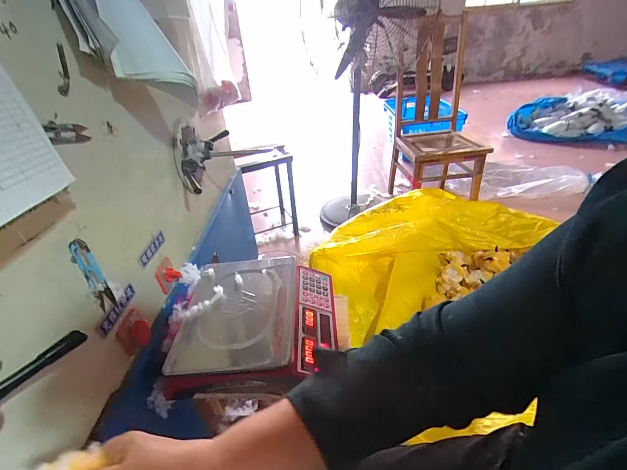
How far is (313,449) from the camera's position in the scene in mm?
252

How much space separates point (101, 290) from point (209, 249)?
1.055 metres

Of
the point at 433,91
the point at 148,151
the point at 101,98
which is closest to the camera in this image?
the point at 101,98

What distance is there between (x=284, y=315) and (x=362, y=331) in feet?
2.028

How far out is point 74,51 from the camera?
45.1cm

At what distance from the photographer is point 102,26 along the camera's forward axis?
427 mm

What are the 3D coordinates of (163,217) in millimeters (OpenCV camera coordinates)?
(-331, -39, 696)

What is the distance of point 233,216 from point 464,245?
3.603 ft

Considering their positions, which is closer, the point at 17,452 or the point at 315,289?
the point at 17,452

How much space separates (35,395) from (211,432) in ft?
1.335

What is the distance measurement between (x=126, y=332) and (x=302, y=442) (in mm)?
429

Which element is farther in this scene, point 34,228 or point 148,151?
point 148,151

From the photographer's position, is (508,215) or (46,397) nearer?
(46,397)

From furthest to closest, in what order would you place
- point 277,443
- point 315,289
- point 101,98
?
point 315,289
point 101,98
point 277,443

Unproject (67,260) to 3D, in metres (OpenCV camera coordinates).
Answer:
(-0.336, 0.036, 0.431)

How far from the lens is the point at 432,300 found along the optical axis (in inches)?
48.27

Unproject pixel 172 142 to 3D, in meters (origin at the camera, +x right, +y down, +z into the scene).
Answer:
(-0.327, -0.214, 0.732)

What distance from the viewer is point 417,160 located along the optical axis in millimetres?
1638

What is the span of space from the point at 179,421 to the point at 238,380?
0.757 feet

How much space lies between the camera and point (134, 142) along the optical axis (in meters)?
0.592

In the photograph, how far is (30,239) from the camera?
0.373 meters

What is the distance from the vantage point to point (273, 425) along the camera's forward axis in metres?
0.255

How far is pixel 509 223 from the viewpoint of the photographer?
59.78 inches
